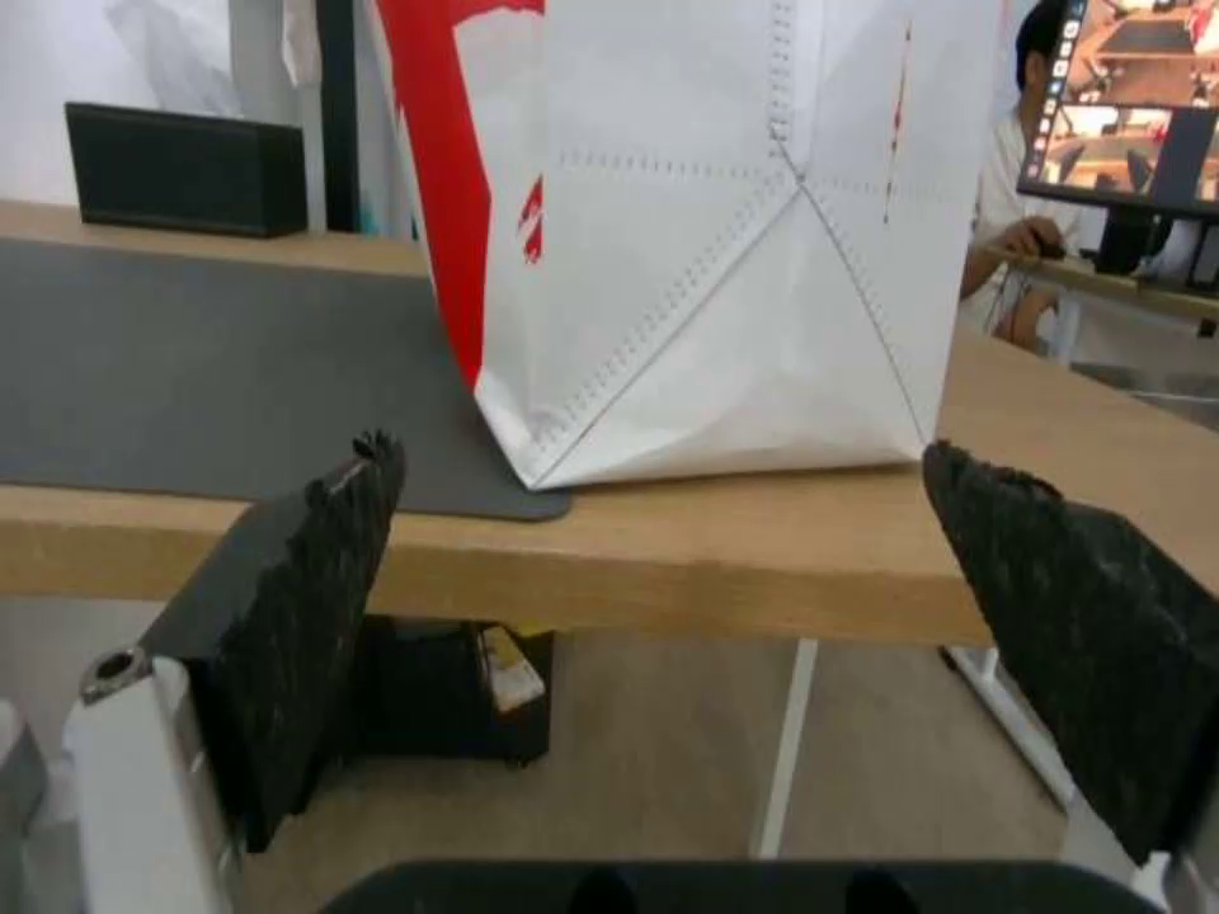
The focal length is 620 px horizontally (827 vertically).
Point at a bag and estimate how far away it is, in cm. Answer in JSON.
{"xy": [710, 255], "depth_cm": 22.5}
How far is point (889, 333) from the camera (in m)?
0.252
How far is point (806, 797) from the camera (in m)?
1.212
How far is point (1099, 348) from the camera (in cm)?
115.9
